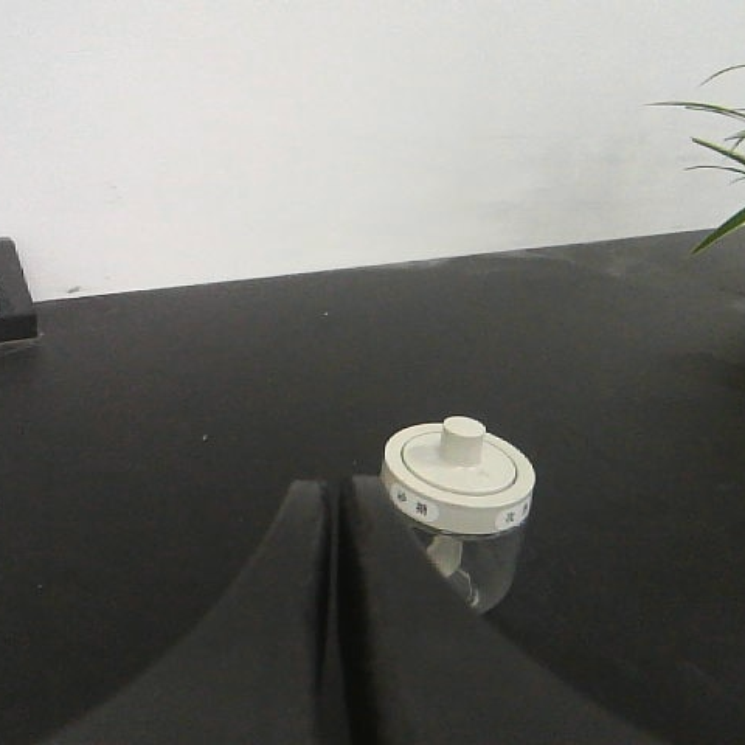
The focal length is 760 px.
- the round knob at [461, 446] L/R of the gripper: right
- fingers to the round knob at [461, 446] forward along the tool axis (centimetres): 24
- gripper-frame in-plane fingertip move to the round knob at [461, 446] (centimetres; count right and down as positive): 7, 12
